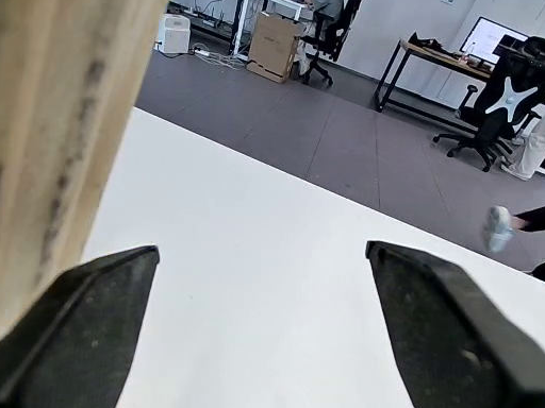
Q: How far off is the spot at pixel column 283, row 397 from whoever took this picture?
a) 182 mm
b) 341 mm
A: a
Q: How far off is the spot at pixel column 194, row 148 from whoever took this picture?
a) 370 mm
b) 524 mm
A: a
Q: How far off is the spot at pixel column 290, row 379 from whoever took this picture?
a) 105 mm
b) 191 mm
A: b
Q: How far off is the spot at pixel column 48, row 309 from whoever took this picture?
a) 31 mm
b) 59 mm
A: b
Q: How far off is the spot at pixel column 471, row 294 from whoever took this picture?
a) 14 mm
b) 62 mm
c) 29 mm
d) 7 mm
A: b
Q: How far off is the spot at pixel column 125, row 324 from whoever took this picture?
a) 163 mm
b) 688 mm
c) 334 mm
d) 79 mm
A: d
